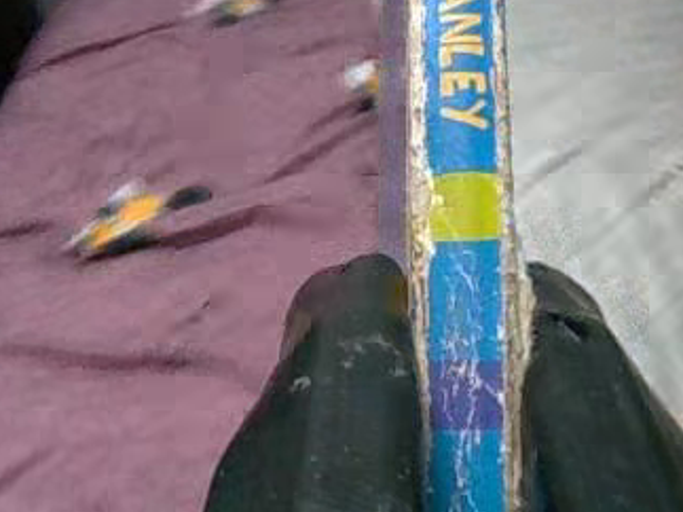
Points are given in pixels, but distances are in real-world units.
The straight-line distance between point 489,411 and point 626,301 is 0.60 metres.
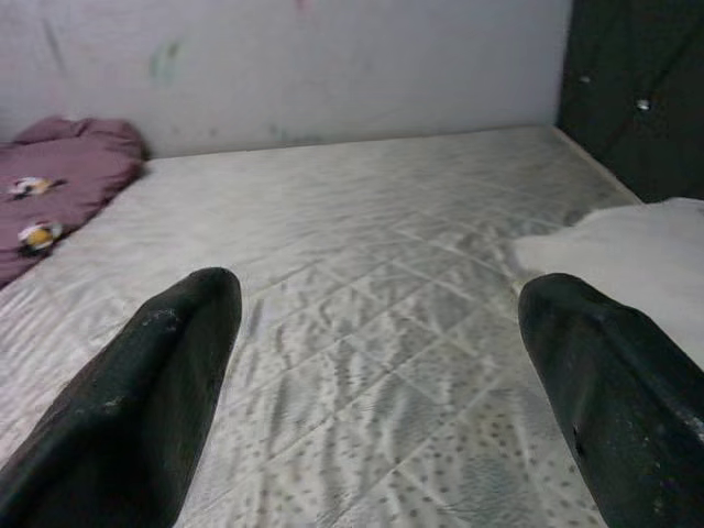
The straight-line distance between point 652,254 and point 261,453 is 0.47 metres.
